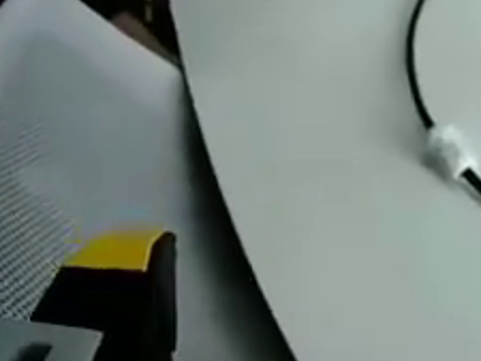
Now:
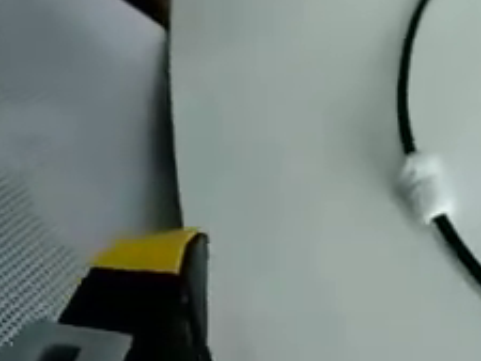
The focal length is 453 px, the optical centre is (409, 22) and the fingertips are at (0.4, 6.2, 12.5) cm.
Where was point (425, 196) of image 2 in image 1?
[450, 158]
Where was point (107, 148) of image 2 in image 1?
[146, 170]
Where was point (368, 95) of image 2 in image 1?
[383, 89]
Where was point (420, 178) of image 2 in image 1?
[443, 144]
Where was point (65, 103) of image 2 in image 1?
[101, 134]
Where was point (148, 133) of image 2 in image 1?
[180, 156]
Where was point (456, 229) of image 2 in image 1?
out of view
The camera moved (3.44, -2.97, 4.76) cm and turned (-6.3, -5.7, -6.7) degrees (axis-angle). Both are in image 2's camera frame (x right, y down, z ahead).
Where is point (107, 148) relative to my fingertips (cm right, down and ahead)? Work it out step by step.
In image 1: (146, 170)
Lens distortion: too large to triangulate
Depth ≈ 23.9 cm
Right of the camera ≈ -19.6 cm
Down from the camera ≈ 8.2 cm
Offset = (right, down, depth) - fingertips = (-19.6, 8.2, 23.9) - (0.4, 6.2, 12.5) = (-20.0, 2.0, 11.4) cm
If I closed now, would that point be between the fingertips? no
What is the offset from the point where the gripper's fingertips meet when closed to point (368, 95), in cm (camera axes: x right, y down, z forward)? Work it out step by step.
In image 1: (383, 89)
Lens distortion: small
With the camera's turn undone = (383, 89) rotated by (6.3, 5.7, 6.7) degrees = (423, 38)
Disparity in y = 38 - 95 = -57 px
Pixels from centre = 38 - 22 = 16 px
Depth = (focal length · move down - pixels from centre · move ahead) / disparity = (453 · (-2.97) - 16 · 4.76) / (-57) = (-1345.41 - 76.16) / (-57) = -1421.57 / (-57) = 24.9 cm
Right of the camera = (x - centre x) · depth / focal length = (368 - 409) · 24.9 / 453 = -2.3 cm
Down from the camera = (y - centre y) · depth / focal length = (95 - 22) · 24.9 / 453 = 4.0 cm
Offset = (right, down, depth) - fingertips = (-2.3, 4.0, 24.9) - (0.4, 6.2, 12.5) = (-2.7, -2.2, 12.4) cm
If I closed now, would that point be between the fingertips? no
